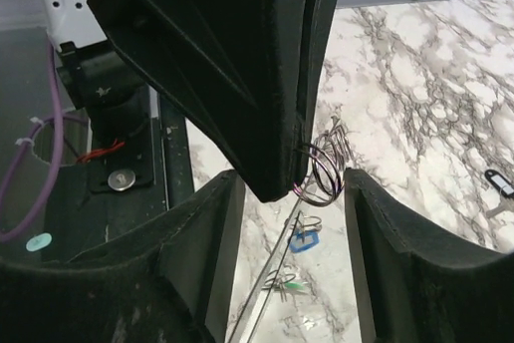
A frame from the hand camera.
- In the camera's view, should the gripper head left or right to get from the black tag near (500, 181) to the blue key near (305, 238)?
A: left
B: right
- A
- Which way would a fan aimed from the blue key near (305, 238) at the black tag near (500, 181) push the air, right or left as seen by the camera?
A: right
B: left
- A
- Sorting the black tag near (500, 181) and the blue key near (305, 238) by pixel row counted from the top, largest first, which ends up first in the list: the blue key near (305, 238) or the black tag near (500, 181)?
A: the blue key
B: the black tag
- A
